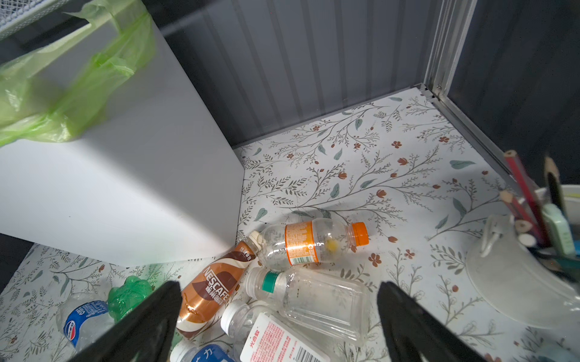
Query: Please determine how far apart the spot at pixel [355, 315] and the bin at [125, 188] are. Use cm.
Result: The distance is about 26.8 centimeters.
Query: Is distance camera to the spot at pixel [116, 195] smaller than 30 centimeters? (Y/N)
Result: Y
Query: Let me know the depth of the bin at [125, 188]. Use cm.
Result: It's 20.6 centimeters away.
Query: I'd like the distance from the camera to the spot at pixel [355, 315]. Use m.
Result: It's roughly 0.217 meters from the lens.
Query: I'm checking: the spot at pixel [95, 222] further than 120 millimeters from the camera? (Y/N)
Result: Y
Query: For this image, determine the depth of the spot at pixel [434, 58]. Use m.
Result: It's about 0.433 meters away.
